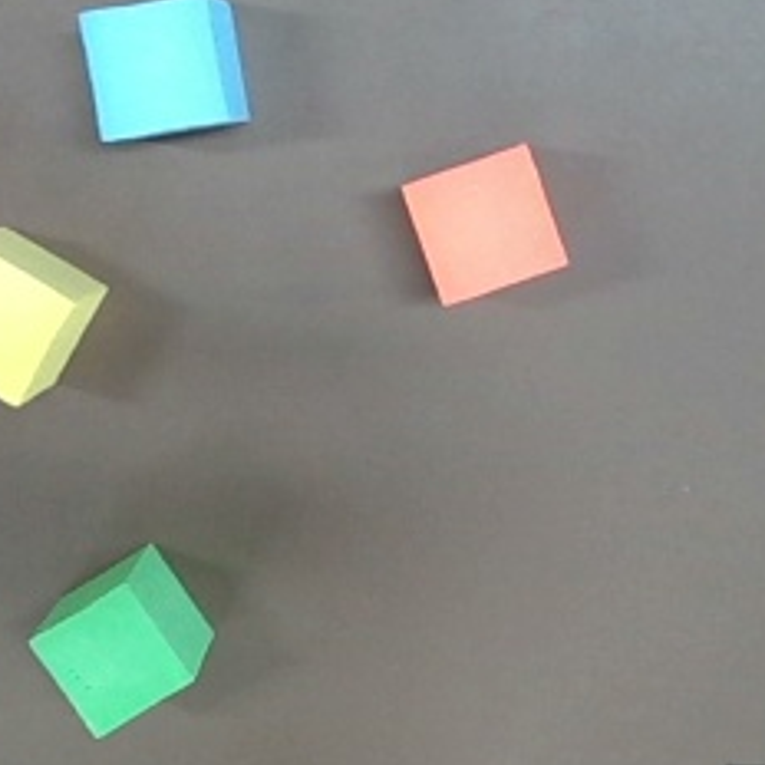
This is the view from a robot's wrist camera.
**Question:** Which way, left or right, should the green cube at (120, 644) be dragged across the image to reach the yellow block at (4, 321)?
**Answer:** left

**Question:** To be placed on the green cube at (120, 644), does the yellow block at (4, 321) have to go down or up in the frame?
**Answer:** down

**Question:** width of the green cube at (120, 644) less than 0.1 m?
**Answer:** yes

